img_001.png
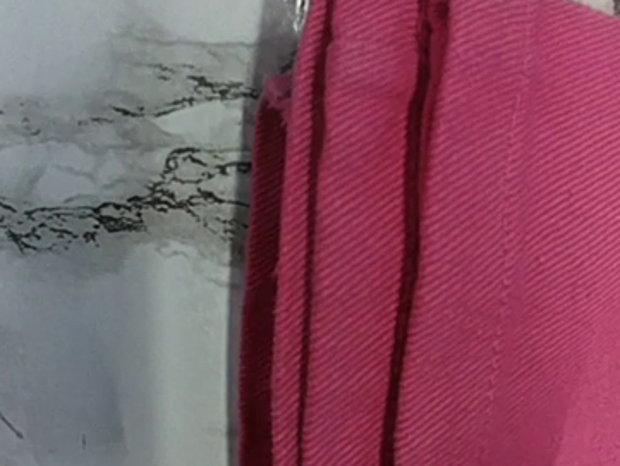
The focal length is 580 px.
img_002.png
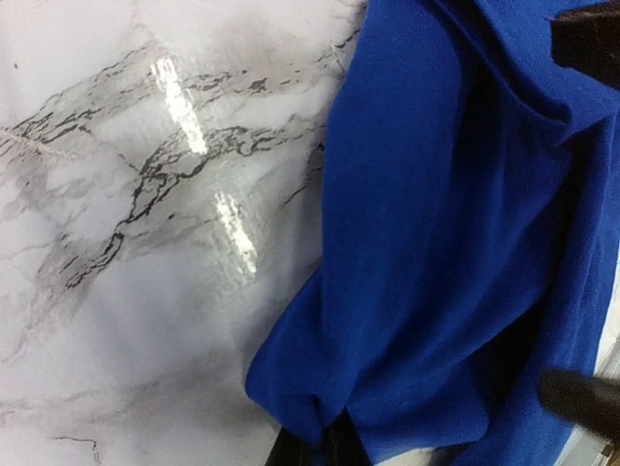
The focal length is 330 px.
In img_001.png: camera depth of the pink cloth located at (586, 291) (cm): 11.5
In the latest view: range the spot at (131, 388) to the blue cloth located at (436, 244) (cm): 10.1
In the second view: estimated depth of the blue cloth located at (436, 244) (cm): 9.7
